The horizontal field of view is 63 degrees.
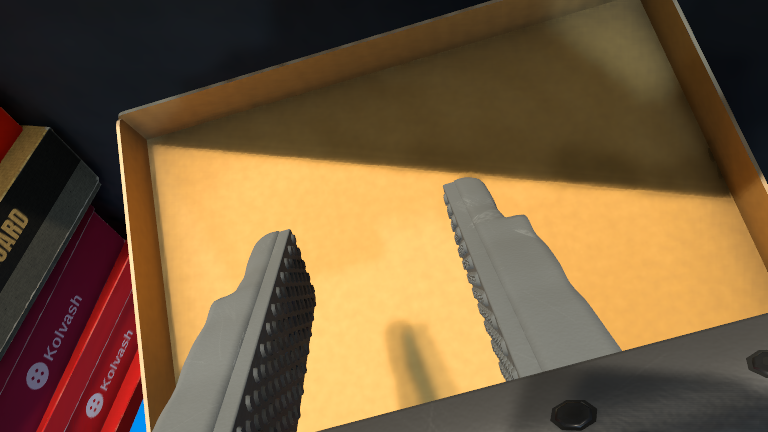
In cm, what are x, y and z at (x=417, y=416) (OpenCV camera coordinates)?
(0.4, 2.3, 7.3)

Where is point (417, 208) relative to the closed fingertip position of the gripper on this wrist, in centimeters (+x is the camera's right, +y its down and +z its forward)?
(1.9, -1.2, 13.7)

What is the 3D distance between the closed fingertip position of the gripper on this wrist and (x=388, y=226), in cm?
13.6

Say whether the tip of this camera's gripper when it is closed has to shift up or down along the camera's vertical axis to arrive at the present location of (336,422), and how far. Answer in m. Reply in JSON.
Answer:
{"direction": "down", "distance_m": 0.088}

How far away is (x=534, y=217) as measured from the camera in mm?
312

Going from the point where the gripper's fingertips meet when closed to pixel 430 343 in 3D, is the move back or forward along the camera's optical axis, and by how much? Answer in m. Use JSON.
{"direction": "forward", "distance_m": 0.114}

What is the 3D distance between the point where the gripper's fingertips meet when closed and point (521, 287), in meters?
0.08

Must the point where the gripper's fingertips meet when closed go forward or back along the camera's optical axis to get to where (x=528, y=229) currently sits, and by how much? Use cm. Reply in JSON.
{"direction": "back", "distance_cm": 5.0}

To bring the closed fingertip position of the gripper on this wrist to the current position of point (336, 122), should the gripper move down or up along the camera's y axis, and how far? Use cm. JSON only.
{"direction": "up", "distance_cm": 5.9}

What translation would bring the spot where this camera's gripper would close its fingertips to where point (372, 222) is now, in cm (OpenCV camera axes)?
(-0.4, -0.4, 13.8)

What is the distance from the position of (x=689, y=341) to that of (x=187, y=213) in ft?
1.00

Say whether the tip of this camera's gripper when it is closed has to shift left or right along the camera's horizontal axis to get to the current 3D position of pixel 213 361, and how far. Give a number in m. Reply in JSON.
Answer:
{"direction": "left", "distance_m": 0.031}

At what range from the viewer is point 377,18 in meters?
0.43

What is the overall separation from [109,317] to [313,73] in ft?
1.81

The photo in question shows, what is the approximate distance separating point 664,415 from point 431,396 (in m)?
0.24

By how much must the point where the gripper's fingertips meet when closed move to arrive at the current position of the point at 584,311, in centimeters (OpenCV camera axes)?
(3.4, 0.7, -8.4)

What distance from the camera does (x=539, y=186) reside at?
1.037ft

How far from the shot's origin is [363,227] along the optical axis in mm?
324

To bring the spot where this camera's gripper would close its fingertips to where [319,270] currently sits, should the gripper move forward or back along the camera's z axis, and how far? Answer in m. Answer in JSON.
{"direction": "forward", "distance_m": 0.134}

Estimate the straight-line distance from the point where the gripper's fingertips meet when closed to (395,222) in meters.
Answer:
0.14
